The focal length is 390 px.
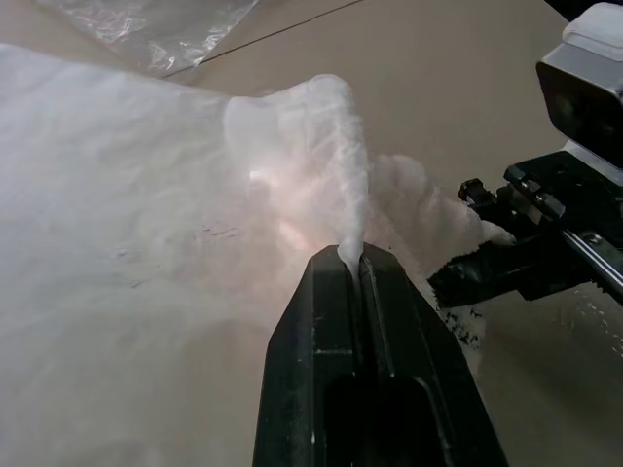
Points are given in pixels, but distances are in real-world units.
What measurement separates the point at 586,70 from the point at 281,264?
0.111 m

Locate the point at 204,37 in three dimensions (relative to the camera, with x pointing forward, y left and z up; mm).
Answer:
(285, 80, 149)

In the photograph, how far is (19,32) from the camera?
234 millimetres

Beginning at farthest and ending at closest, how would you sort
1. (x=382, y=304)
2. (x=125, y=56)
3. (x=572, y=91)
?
(x=125, y=56)
(x=572, y=91)
(x=382, y=304)

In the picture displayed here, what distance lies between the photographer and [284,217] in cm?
12.3

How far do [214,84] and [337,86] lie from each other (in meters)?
0.171

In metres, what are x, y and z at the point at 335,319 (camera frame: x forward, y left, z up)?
(0.064, -0.004, -0.014)

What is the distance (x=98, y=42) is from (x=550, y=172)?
276 millimetres

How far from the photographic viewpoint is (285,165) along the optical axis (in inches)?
5.11

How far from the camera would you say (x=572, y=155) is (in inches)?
5.85

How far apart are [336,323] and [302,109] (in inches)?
3.33

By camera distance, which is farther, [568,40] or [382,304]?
[568,40]

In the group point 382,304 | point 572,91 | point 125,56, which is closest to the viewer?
point 382,304

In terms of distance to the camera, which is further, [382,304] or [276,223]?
[276,223]

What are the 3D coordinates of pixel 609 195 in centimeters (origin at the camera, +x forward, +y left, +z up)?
(13.1, -10.4, 1.4)

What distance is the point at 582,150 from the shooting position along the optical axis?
5.61 inches

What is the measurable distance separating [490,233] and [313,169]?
0.268 feet

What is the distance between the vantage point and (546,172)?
5.68 inches

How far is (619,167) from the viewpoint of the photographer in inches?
4.93

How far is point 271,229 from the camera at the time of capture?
0.430 ft

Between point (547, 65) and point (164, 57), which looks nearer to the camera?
point (547, 65)

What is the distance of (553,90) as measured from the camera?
0.131m

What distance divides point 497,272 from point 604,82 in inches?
2.77
